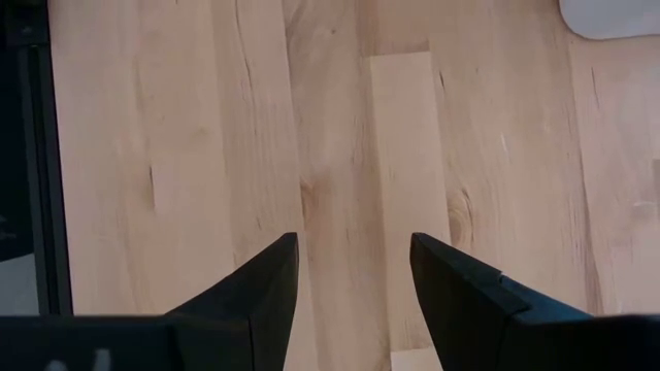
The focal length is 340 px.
Does the gap between the lens and the point at column 448, row 91 exceed 0.17 metres? (yes/no)
Yes
I want to know how far the point at column 188, row 89 is from the point at column 353, row 340. (Unit: metres) Just the number.
0.191
Tell me if the point at column 326, row 105 is nearer to the camera than 0.1 metres. (yes/no)
No
Is the point at column 636, row 47 less than 0.11 metres out from the lens? (yes/no)
No
i need the depth for the point at column 353, row 340
(Unit: metres) Just the number.
0.212
Give the depth of the point at column 188, row 89 relative to the camera. (Unit: metres) Just the number.
0.211
